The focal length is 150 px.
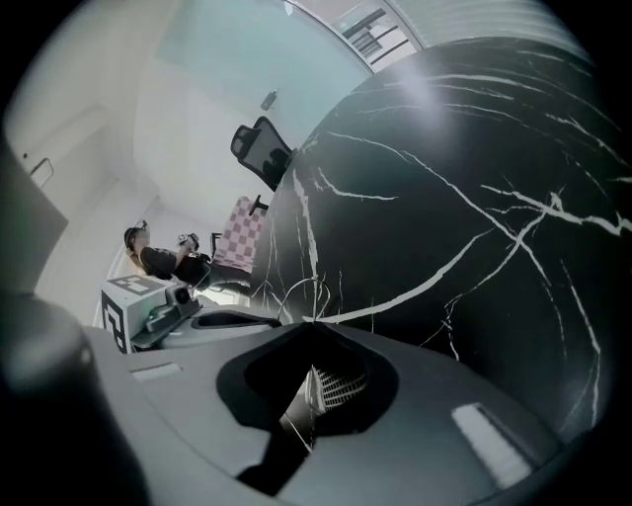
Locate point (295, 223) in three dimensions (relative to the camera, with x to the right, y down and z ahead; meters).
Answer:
(-0.035, -0.045, 0.265)

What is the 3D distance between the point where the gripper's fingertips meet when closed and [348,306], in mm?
42

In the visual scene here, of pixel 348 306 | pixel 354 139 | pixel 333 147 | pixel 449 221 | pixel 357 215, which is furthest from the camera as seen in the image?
pixel 333 147

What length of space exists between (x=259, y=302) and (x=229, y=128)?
1.791m

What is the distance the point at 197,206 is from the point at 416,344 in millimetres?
2831

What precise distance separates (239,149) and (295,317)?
5.125 ft

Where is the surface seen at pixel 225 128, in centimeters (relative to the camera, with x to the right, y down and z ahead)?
(-93.1, -124.3, 115.3)

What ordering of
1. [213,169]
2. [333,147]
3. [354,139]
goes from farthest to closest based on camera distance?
[213,169] > [333,147] > [354,139]

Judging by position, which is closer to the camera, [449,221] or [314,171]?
[449,221]

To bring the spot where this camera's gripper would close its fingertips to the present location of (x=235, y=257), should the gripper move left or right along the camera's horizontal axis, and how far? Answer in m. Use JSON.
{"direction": "left", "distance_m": 0.621}

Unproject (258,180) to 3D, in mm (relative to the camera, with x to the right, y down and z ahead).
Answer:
(-722, -865, 1722)

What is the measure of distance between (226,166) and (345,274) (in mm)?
2040

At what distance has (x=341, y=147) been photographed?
239 millimetres

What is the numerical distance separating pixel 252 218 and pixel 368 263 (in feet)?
4.484

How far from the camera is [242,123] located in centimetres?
113.5

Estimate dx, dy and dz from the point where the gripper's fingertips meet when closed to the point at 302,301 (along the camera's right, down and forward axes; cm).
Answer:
(-0.8, 1.3, 6.9)

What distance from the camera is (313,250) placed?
0.195 m

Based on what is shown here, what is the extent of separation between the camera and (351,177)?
7.35 inches

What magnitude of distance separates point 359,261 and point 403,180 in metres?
0.089

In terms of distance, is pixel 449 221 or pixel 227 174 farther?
pixel 227 174

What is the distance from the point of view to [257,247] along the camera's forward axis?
0.403 meters

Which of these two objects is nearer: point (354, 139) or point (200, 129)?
point (354, 139)

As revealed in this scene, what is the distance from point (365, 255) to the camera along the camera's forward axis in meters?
0.131

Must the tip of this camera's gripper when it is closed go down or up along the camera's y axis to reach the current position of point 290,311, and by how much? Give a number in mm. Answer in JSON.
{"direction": "down", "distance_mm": 31}

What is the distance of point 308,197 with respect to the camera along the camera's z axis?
0.262m

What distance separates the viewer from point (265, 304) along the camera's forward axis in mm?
250

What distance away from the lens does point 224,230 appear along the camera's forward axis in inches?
43.11
